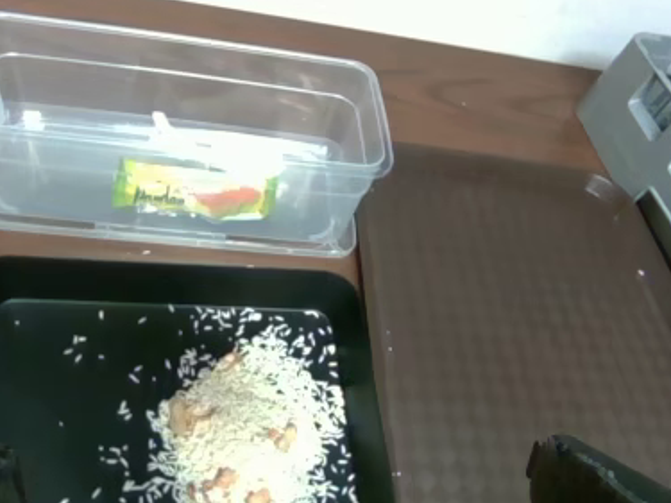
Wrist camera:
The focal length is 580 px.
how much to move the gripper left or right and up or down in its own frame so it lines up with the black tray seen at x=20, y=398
left by 6.5 inches; down by 6.8 inches

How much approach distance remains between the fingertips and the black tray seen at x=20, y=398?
approximately 9.0 inches

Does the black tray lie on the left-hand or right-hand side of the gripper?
left

